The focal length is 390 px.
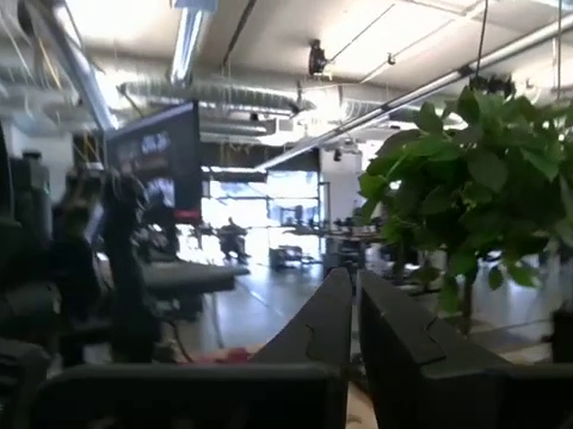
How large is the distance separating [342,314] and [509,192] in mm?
267

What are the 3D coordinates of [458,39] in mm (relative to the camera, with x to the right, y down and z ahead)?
(1723, -1748, 3725)

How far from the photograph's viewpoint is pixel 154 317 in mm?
694

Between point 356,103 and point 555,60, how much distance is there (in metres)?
2.302

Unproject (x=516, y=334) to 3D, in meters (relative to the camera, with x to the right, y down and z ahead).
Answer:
(2.118, 1.106, 3.375)

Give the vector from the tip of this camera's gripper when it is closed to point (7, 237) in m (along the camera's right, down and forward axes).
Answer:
(-0.175, -0.006, 0.122)

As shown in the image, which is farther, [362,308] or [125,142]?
[125,142]

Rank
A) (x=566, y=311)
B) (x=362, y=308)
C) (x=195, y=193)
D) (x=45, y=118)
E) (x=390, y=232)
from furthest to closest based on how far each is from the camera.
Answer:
1. (x=45, y=118)
2. (x=566, y=311)
3. (x=195, y=193)
4. (x=390, y=232)
5. (x=362, y=308)

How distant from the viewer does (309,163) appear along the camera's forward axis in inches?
217.59

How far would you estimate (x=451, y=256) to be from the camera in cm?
31.9

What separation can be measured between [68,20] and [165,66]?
1157 millimetres

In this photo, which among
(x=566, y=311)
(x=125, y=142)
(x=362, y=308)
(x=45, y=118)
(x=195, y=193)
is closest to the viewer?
(x=362, y=308)

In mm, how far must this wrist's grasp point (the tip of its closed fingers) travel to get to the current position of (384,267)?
5426

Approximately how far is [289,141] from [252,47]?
5.330ft

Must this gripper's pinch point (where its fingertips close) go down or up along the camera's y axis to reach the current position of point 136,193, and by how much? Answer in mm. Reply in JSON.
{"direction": "up", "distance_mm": 49}

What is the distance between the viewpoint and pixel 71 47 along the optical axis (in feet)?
11.137

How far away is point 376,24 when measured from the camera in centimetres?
356.8

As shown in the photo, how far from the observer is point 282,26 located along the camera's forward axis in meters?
3.697

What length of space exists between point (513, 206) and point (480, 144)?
56 mm

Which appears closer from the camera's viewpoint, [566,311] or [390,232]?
[390,232]

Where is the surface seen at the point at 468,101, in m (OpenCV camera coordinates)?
(0.157, -0.098, 0.322)

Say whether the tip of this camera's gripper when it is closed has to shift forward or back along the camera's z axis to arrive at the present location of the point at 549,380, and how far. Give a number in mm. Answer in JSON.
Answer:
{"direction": "back", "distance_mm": 75}

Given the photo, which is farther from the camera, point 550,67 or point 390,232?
point 550,67

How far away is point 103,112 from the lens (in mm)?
4182

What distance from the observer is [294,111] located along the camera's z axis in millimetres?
5094

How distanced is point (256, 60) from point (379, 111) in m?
1.708

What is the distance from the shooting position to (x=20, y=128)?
14.408 feet
